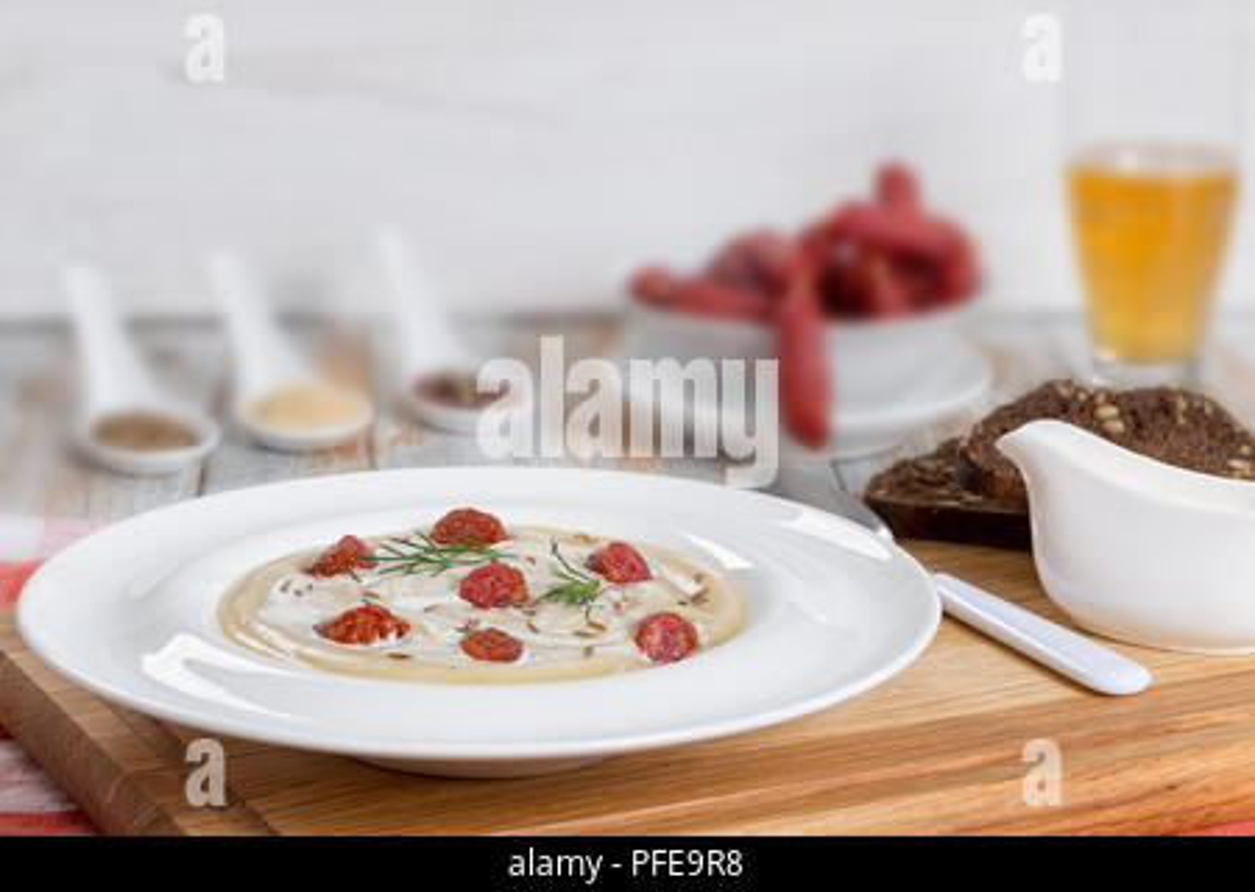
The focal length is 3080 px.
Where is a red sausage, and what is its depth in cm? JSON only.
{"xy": [804, 363], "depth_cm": 136.5}
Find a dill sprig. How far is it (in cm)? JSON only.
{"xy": [428, 556], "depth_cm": 91.7}
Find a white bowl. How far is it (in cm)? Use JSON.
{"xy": [849, 347], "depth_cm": 137.7}
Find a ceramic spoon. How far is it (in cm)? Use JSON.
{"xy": [121, 383], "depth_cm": 131.9}
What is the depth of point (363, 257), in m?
1.559
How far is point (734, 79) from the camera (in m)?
1.589
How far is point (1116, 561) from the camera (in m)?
0.942
